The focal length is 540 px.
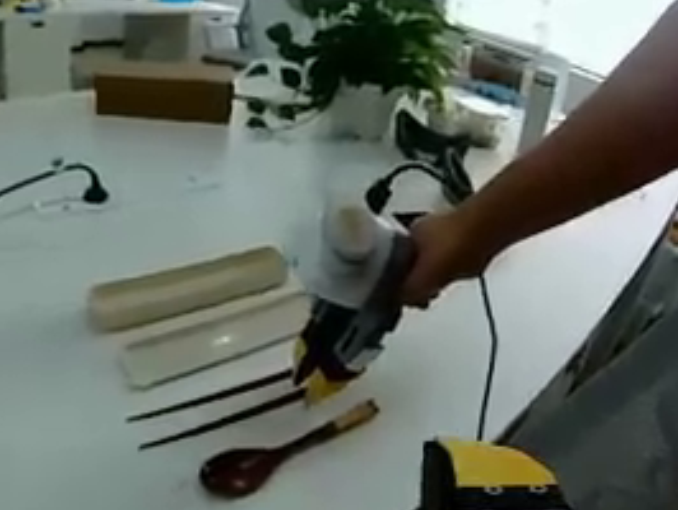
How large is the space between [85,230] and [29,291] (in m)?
0.153

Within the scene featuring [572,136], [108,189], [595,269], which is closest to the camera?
[572,136]

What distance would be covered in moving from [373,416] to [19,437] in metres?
0.306

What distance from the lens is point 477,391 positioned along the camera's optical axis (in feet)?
1.764

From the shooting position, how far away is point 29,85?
2730 mm

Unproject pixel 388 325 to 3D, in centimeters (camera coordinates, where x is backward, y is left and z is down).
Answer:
(-42.5, -4.1, 5.5)

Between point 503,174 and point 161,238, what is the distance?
1.475 ft

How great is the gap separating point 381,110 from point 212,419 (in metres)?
0.865

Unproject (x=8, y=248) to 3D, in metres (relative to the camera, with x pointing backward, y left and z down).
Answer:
(-0.570, 0.399, -0.002)

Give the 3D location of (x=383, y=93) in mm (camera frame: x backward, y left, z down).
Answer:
(-1120, -107, -336)

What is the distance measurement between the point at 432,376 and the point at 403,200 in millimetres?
436

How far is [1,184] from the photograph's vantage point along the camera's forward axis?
27.72 inches

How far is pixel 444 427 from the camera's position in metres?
0.486

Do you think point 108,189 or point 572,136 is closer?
point 572,136

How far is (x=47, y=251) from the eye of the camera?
0.585m

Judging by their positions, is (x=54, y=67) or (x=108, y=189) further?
(x=54, y=67)

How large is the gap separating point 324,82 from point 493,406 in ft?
2.636

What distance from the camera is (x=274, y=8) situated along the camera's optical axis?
2398 mm

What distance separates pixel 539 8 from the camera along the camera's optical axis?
8.377 ft

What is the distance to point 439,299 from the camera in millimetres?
674

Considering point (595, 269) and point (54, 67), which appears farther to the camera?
point (54, 67)

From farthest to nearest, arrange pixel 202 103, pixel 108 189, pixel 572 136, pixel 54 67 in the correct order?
pixel 54 67, pixel 202 103, pixel 108 189, pixel 572 136

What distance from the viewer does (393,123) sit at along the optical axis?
3.916 feet
